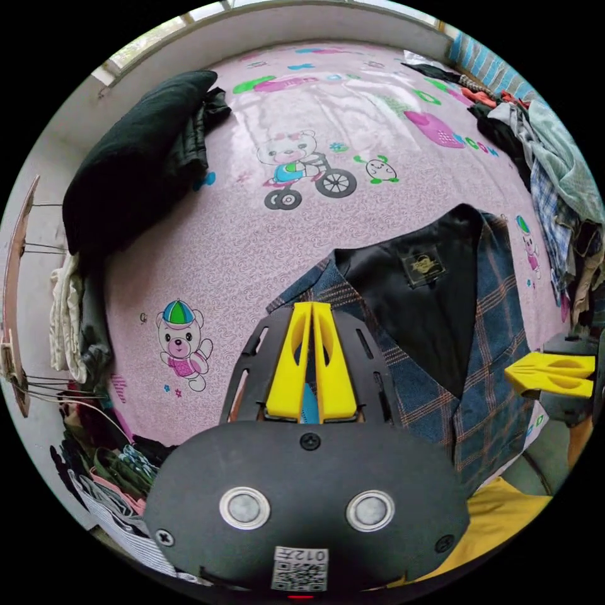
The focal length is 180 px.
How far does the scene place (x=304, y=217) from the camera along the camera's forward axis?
0.21 metres

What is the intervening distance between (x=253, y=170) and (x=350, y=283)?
22.3cm

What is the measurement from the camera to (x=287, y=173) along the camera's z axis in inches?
8.29

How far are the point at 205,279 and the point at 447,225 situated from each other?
13.46 inches

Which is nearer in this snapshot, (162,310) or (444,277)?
(444,277)

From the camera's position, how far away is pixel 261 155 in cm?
21.6

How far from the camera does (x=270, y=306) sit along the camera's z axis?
20.8 centimetres

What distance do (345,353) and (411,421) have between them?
203 mm

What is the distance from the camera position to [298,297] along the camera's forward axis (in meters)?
0.20

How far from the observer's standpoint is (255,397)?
6.5cm

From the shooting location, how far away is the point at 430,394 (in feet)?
0.59

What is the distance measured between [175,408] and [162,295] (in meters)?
0.20

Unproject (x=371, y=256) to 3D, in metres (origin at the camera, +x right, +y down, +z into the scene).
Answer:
(0.078, -0.059, 0.196)

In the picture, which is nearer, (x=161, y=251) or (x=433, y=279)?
(x=433, y=279)

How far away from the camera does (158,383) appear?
23.3 centimetres

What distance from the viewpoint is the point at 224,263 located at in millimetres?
217

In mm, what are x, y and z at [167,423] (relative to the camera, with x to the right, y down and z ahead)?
(-264, 224, 233)

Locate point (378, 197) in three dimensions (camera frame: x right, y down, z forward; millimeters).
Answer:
(97, -144, 196)

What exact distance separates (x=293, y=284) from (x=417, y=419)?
9.59 inches

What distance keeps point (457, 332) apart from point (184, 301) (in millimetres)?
378
